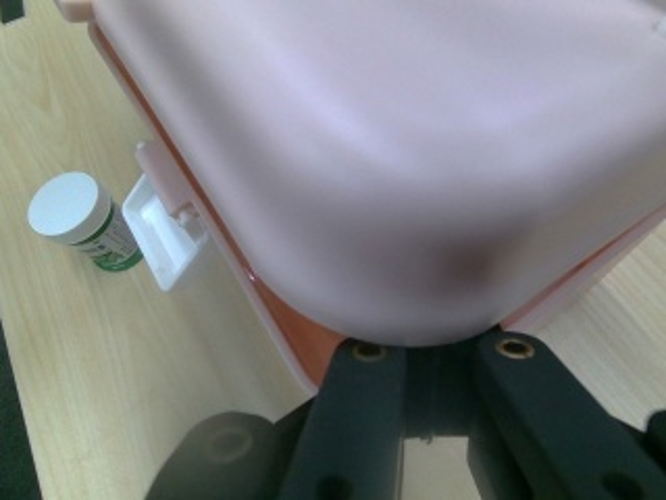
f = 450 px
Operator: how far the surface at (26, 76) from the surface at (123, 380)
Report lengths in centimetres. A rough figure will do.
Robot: 30 cm
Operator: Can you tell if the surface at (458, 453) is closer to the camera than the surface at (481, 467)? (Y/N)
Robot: N
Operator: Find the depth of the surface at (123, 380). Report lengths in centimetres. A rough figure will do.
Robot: Looks like 27 cm.
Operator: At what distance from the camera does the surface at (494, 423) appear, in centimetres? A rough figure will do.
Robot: That's 7 cm.
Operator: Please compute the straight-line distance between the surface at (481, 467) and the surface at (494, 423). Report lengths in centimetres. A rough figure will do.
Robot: My estimate is 1 cm.
